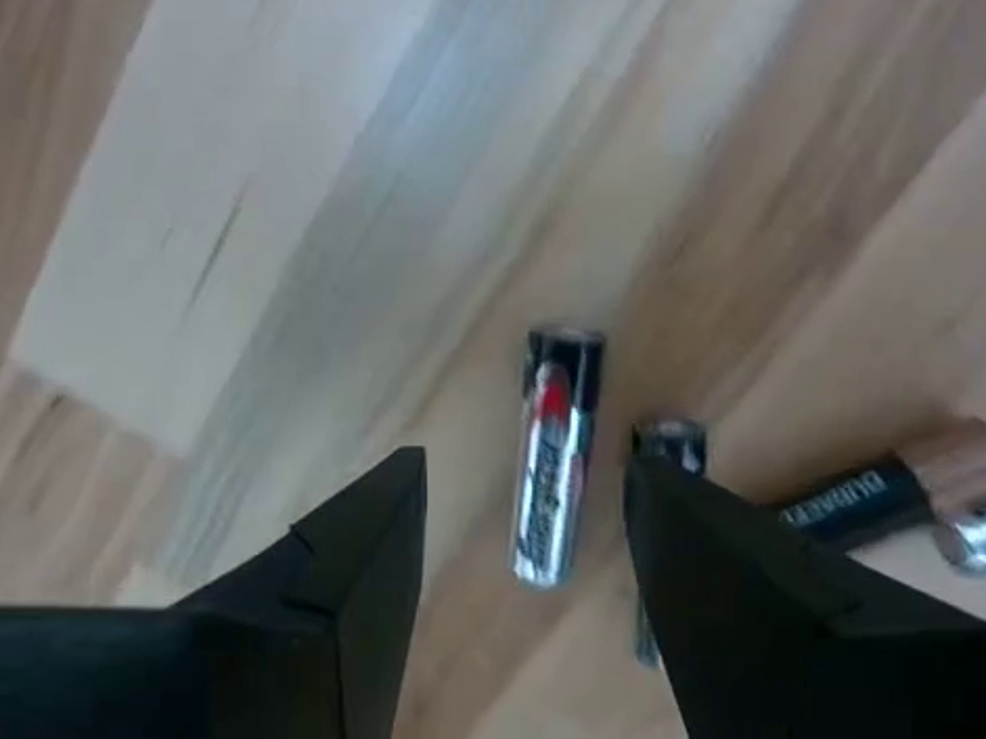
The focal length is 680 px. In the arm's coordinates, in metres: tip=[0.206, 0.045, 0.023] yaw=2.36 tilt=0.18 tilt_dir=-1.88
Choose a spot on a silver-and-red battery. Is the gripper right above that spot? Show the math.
Silver-and-red battery: pixel (555, 478)
Going straight down, the gripper lands at: (529, 451)
Error right in the image: about 0.006 m
Error up in the image: about -0.006 m
Image right, in the arm's axes = (cos(yaw), sin(yaw)) = (cos(2.36), sin(2.36)) = (-0.710, 0.704)
Image up, in the arm's axes = (-sin(yaw), cos(yaw)) = (-0.704, -0.710)
Move = error right * image right + error up * image up = 0.006 * (-0.710, 0.704) + (-0.006) * (-0.704, -0.710) = (0.000, 0.008) m
New position = tip + move = (0.206, 0.045) + (0.000, 0.008) = (0.206, 0.053) m
Distance to move = sqrt(0.000^2 + 0.008^2) = 0.008 m
Lined up (within 0.02 m)? 0.008 < 0.02, so yes
